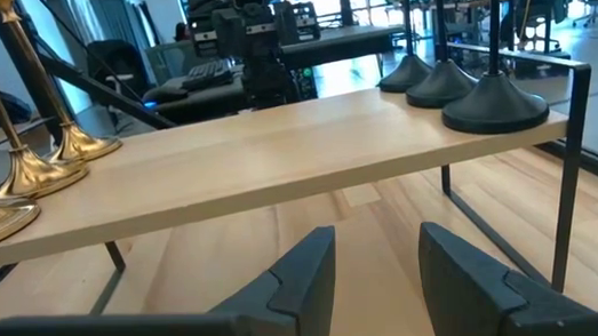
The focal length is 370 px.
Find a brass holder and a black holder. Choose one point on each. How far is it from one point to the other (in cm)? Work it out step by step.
Brass holder: pixel (82, 148), depth ~ 31.7 cm
Black holder: pixel (446, 86), depth ~ 29.9 cm
Offset in the image plane ~ 31.2 cm
Depth offset = 31.7 - 29.9 = 1.8 cm
Distance = sqrt(offset in the image plane**2 + depth offset**2) = sqrt(31.2**2 + 1.8**2) = 31.3 cm
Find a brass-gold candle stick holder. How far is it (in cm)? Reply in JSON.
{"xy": [40, 177], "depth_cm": 25.5}
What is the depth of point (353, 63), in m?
1.27
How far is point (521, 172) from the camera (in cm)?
49.4
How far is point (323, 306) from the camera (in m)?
0.08
